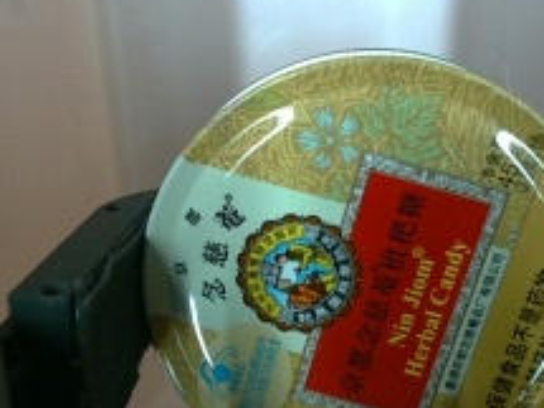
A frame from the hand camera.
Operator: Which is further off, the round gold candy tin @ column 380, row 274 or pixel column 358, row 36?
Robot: pixel column 358, row 36
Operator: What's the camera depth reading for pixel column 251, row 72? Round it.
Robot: 15 cm
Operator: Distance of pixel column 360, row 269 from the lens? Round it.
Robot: 7 cm
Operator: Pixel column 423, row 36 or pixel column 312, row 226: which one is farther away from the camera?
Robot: pixel column 423, row 36
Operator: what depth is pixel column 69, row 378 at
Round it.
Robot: 6 cm
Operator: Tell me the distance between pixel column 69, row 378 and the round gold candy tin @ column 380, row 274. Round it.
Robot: 4 cm
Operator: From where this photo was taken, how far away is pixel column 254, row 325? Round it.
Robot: 7 cm
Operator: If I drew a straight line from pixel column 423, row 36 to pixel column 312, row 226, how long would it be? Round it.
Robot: 9 cm
